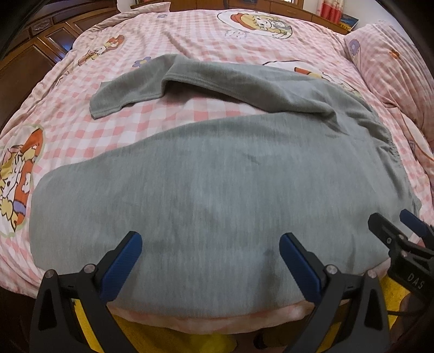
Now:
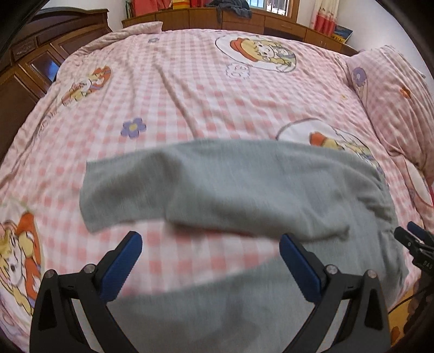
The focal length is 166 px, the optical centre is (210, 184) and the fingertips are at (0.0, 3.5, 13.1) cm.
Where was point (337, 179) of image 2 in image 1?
[318, 87]
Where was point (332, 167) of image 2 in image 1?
[313, 80]
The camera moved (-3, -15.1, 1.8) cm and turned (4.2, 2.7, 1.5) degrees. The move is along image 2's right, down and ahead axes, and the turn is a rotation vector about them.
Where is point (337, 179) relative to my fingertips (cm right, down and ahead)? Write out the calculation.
In image 1: (318, 87)
Lens distortion: too large to triangulate
Depth ≈ 20.9 cm
Right of the camera ≈ 20.4 cm
Down from the camera ≈ -0.8 cm
Offset = (right, down, depth) - fingertips = (20.4, -0.8, 20.9) - (0.0, 3.5, 13.1) = (20.4, -4.3, 7.8) cm
Would closing now pinch that exact spot? no
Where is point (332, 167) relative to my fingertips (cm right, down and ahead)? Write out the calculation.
In image 1: (313, 80)
Lens distortion: too large to triangulate
Depth ≈ 21.9 cm
Right of the camera ≈ 20.4 cm
Down from the camera ≈ -2.9 cm
Offset = (right, down, depth) - fingertips = (20.4, -2.9, 21.9) - (0.0, 3.5, 13.1) = (20.4, -6.4, 8.8) cm
Would closing now pinch that exact spot? no
